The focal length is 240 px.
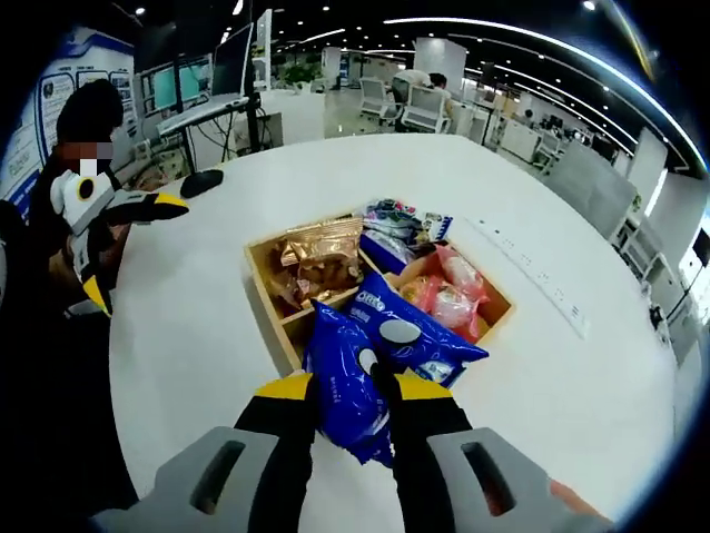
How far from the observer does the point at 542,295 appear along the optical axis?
0.27m

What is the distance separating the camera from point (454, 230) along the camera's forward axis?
0.35 meters

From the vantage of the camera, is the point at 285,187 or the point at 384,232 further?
the point at 285,187

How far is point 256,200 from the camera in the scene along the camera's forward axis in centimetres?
36.7

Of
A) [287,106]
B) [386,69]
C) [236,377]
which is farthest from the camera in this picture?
[386,69]

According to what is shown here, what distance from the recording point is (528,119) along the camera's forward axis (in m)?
3.16

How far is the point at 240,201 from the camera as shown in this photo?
1.192ft

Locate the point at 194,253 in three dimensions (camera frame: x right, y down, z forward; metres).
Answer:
(-0.227, -0.020, 0.276)

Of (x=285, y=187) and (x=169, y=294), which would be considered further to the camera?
(x=285, y=187)

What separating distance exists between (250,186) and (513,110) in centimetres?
546.9

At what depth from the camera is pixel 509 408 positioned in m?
0.16

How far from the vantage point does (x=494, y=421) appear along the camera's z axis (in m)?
0.16

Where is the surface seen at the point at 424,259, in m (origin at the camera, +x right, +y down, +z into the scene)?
(0.068, -0.007, 0.222)

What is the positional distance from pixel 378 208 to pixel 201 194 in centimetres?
36.9

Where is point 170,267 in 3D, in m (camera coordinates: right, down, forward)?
(-0.258, 0.000, 0.255)

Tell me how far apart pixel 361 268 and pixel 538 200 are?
62.4cm

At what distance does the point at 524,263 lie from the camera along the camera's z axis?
1.020 feet

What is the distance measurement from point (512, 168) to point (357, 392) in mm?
920

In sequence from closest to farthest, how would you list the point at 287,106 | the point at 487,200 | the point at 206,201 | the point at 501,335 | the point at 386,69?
the point at 501,335 < the point at 206,201 < the point at 487,200 < the point at 287,106 < the point at 386,69

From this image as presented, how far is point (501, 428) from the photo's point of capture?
150mm

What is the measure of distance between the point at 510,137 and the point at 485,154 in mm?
4548

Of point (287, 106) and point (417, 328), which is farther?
point (287, 106)

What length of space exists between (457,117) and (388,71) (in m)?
2.73
